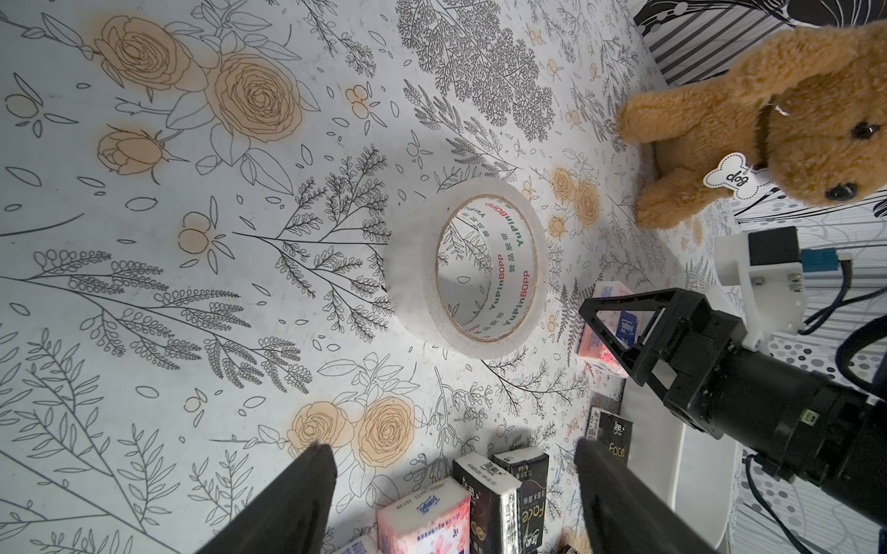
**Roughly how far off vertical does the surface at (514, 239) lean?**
0 degrees.

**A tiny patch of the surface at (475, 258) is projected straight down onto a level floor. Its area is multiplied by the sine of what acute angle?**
90 degrees.

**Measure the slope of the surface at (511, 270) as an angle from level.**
88 degrees.

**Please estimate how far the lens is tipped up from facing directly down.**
33 degrees.

